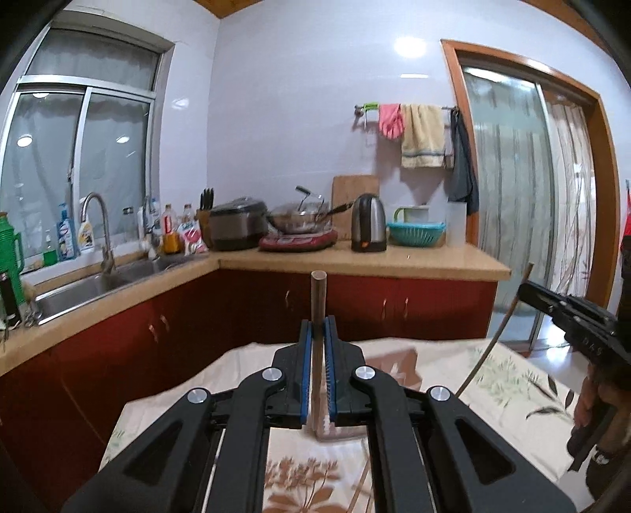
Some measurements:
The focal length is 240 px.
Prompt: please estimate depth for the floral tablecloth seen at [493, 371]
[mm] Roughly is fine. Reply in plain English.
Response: 445 millimeters.

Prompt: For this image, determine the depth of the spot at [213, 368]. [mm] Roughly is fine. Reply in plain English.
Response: The camera is 585 millimeters from the spot at [213, 368].

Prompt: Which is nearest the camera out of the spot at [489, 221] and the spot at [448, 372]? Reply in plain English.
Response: The spot at [448, 372] is nearer.

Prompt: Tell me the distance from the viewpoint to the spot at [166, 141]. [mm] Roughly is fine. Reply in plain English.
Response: That's 1169 millimeters.

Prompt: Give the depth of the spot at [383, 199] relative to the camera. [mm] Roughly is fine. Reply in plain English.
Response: I'd estimate 1257 millimeters.

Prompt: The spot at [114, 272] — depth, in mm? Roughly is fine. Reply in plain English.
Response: Close to 803 millimeters.

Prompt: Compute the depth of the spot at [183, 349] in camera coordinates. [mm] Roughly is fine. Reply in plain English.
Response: Somewhere near 763 millimeters.

